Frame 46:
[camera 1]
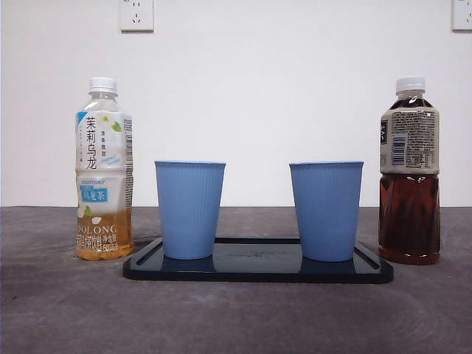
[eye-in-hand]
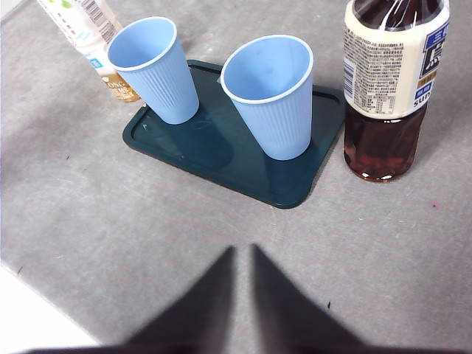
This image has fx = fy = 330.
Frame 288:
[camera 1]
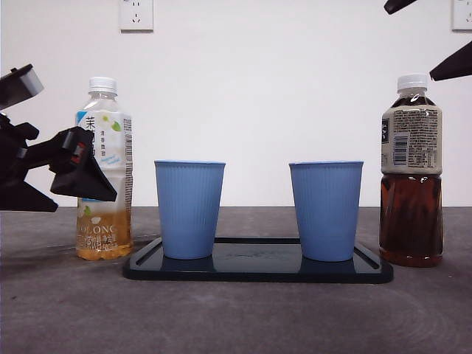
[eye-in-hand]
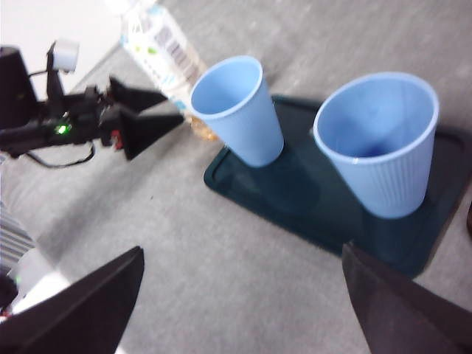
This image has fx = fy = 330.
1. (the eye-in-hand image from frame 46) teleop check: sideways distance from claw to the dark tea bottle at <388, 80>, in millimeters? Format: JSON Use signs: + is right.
{"right_mm": 90}
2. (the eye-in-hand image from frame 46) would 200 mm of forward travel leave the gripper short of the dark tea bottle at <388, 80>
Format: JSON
{"estimate": false}
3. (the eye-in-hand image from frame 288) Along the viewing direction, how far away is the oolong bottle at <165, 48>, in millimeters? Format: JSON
{"estimate_mm": 368}
